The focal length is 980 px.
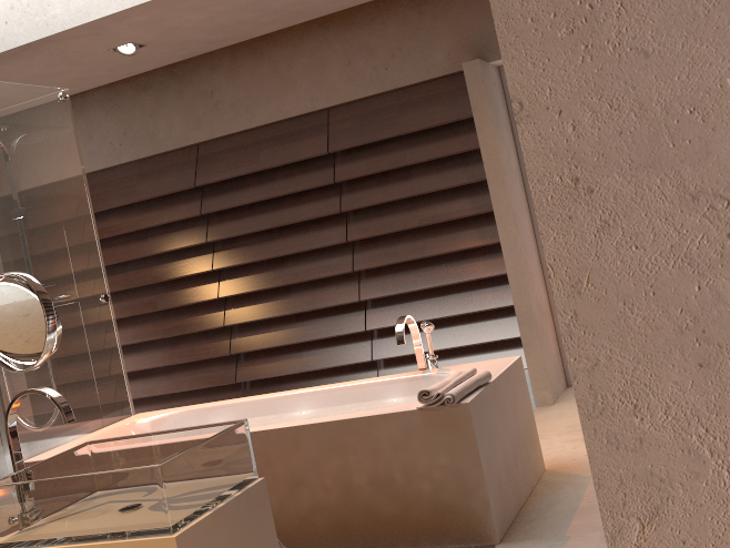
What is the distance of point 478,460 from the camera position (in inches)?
136

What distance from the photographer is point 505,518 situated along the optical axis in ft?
11.8

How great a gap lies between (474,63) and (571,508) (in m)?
2.78

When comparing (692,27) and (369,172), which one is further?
(369,172)

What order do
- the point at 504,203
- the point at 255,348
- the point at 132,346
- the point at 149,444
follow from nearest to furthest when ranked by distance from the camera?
1. the point at 149,444
2. the point at 504,203
3. the point at 255,348
4. the point at 132,346

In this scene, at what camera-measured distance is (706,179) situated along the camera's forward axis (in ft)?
3.12

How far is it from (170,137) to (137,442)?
15.5ft

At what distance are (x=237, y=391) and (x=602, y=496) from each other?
5707mm

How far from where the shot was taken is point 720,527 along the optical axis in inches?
38.6

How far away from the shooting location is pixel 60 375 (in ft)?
14.9

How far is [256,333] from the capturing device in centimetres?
648

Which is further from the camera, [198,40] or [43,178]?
[198,40]

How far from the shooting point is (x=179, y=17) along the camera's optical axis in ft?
17.0

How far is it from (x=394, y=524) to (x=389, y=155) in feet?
9.59

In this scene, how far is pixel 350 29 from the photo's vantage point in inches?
239

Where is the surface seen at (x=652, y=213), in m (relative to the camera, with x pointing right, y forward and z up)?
(0.28, 0.97, 0.06)

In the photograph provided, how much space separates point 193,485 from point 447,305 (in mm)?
4260

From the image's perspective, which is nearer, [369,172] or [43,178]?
[43,178]

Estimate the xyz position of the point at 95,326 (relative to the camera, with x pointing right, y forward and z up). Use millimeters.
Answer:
(-1331, 4836, -261)

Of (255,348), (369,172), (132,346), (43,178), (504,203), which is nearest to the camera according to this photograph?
(43,178)

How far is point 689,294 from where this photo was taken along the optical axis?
0.97 meters

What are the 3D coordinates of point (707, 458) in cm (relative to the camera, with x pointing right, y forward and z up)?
(33, 98, -18)

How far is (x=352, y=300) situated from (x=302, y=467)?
2534mm
